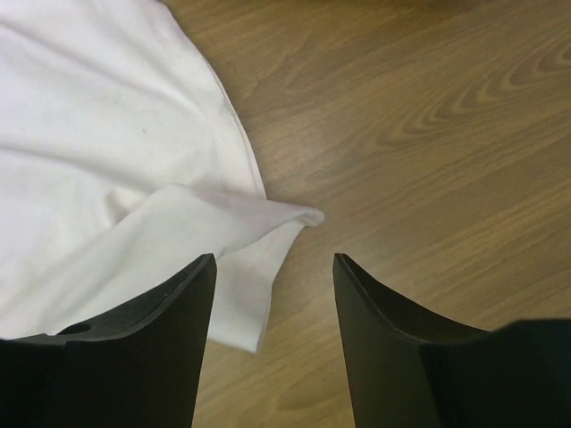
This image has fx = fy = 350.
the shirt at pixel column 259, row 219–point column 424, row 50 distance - 7.1in
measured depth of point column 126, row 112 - 9.1in
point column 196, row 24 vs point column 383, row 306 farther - point column 196, row 24
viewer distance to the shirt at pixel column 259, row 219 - 8.1in
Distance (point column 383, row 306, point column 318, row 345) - 7.2in
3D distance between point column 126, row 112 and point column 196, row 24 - 3.0in
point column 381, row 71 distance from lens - 10.0in
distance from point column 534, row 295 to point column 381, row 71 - 8.5in
